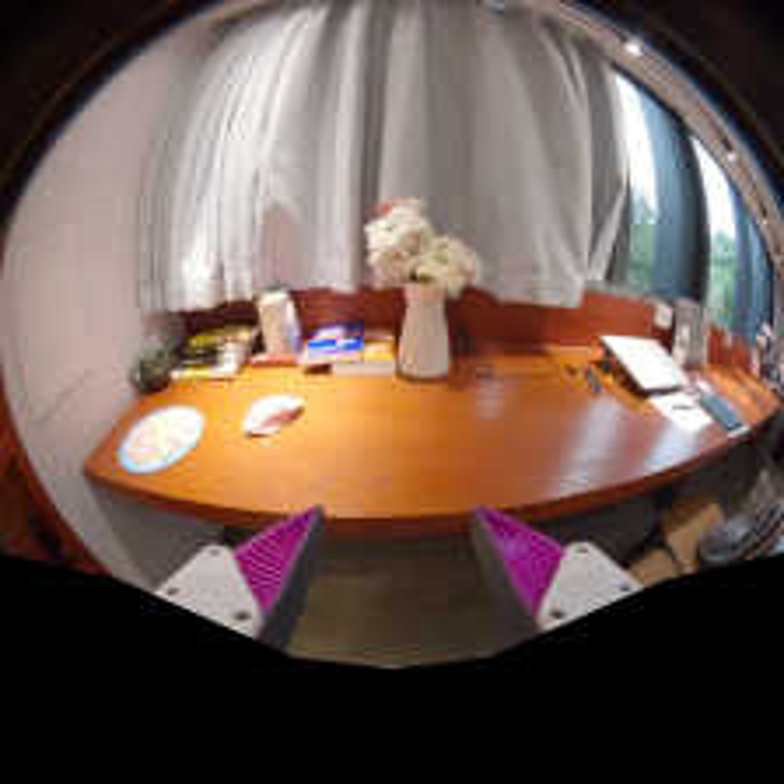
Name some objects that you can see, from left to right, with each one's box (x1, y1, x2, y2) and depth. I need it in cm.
1. round patterned placemat: [119, 406, 203, 472]; 48.4 cm
2. dark green mug: [130, 346, 172, 392]; 60.5 cm
3. book: [172, 340, 245, 364]; 70.5 cm
4. book: [186, 326, 259, 350]; 72.4 cm
5. white computer mouse: [242, 396, 301, 434]; 51.7 cm
6. clear plastic bottle: [284, 301, 301, 354]; 72.4 cm
7. book: [301, 322, 364, 368]; 73.3 cm
8. book: [332, 329, 396, 374]; 76.5 cm
9. white flower bouquet: [364, 200, 483, 298]; 52.4 cm
10. white flower vase: [399, 284, 452, 378]; 66.9 cm

